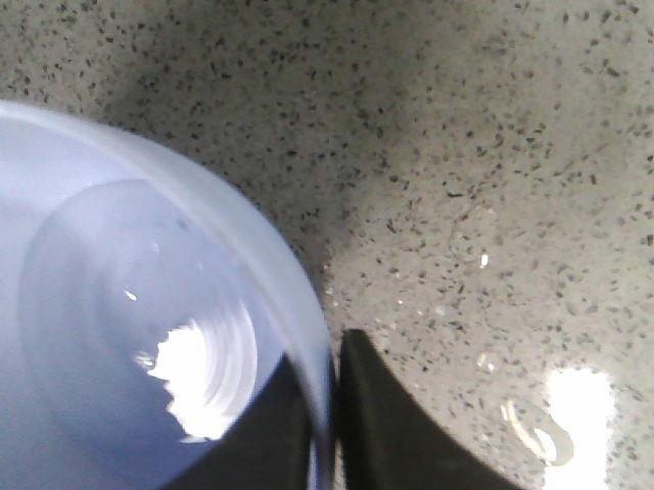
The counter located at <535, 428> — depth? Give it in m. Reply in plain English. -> The depth is 0.159 metres.
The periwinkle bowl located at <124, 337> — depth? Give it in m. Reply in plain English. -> The depth is 0.158 metres.
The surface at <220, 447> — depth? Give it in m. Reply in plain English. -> The depth is 0.071 metres.
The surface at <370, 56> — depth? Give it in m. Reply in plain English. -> The depth is 0.150 metres.
